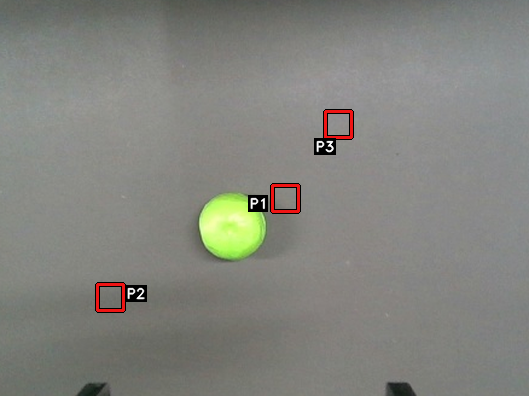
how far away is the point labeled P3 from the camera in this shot 569mm.
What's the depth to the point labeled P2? 598mm.
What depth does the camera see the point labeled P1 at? 580mm.
